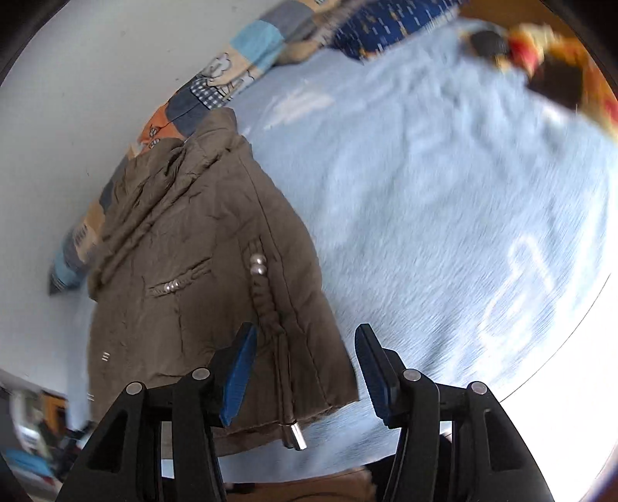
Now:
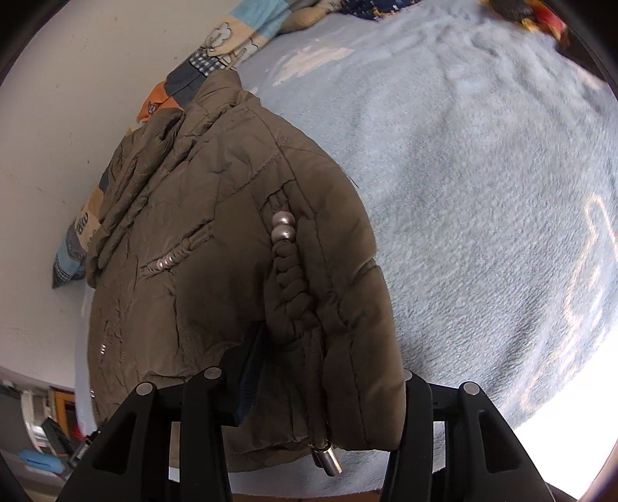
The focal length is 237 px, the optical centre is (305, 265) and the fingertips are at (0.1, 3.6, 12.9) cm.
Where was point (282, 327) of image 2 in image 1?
[259, 334]
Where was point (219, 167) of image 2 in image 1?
[216, 214]
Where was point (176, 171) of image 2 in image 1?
[178, 205]
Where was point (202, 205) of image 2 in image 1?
[203, 245]
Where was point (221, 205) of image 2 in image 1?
[218, 248]
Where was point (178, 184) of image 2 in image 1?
[181, 219]
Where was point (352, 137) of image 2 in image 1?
[319, 195]
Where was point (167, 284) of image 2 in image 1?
[173, 304]
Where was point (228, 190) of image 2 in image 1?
[223, 236]
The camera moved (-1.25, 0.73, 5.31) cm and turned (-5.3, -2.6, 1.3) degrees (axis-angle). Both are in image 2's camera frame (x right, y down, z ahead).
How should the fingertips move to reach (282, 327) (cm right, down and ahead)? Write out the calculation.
Same point in image 1: (259, 334)
Lens distortion: too large to triangulate
Depth by eye ≈ 10.1 cm
Right of the camera = (x − centre x) × depth / focal length = (282 − 305) × 10.1 / 237 = -1.0 cm
Down from the camera = (y − centre y) × depth / focal length = (327 − 265) × 10.1 / 237 = 2.6 cm
From the fingertips = (right, down, depth) − fingertips = (-1.0, 2.6, 10.1) − (0.1, 3.6, 12.9) = (-1.1, -1.0, -2.8) cm
Would closing now pinch that exact spot? maybe
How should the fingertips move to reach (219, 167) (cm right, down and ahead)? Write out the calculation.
Same point in image 1: (216, 214)
Lens distortion: too large to triangulate
Depth by eye ≈ 16.0 cm
Right of the camera ≈ -6.5 cm
Down from the camera ≈ -7.5 cm
From the fingertips = (right, down, depth) − fingertips = (-6.5, -7.5, 16.0) − (0.1, 3.6, 12.9) = (-6.6, -11.1, 3.1) cm
Would closing now pinch that exact spot? no
